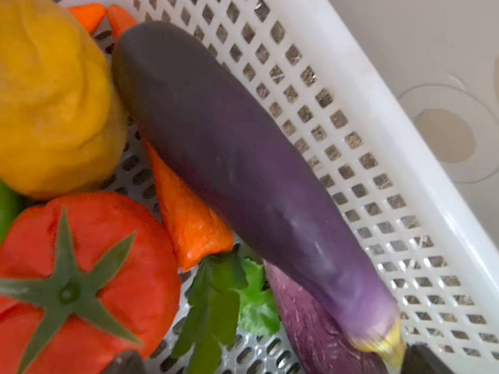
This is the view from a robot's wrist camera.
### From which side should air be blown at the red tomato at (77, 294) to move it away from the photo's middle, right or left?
Right.

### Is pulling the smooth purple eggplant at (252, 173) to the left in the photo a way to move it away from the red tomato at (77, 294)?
No.

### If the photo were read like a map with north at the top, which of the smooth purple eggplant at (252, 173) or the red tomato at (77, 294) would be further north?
The smooth purple eggplant.

